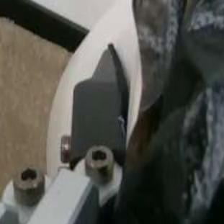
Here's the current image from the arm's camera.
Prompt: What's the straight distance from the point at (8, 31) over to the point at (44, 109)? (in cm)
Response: 13.4

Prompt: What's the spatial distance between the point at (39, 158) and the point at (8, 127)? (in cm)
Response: 6.3

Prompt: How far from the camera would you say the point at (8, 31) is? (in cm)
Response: 63.0

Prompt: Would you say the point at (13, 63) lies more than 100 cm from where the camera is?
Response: No.

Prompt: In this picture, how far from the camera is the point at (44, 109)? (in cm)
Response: 60.1

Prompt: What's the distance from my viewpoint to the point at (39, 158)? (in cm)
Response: 55.9

